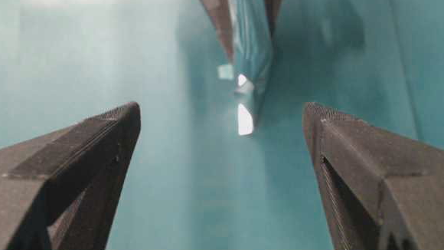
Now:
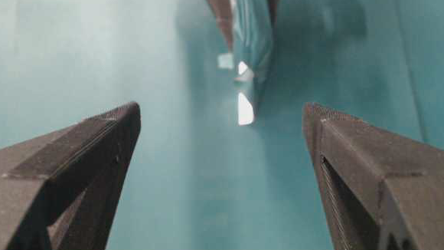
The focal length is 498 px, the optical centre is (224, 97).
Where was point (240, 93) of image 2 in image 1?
[240, 105]
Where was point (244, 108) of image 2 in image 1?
[244, 119]
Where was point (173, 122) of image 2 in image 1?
[173, 132]
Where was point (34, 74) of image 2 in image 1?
[36, 84]
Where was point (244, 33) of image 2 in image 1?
[244, 45]
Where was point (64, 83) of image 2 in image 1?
[66, 94]
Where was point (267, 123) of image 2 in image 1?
[267, 134]
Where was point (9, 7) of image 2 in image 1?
[12, 18]
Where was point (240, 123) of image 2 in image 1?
[240, 133]
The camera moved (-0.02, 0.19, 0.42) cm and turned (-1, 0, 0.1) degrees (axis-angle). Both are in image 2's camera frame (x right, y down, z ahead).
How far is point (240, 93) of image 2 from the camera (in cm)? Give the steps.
Match in image 1: (240, 105)
Lens distortion: small
Without the rotation = (240, 105) rotated by (1, 0, -0.1) degrees = (240, 96)
Shift in y = 96 − 93 = 3 px, too small to triangulate
Depth by eye ≈ 40.6 cm
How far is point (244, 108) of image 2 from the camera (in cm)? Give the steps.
Match in image 1: (244, 119)
Lens distortion: small
Without the rotation = (244, 119) rotated by (1, 0, -0.1) degrees = (244, 110)
Shift in y = 110 − 108 = 2 px, too small to triangulate
Depth by eye ≈ 40.3 cm
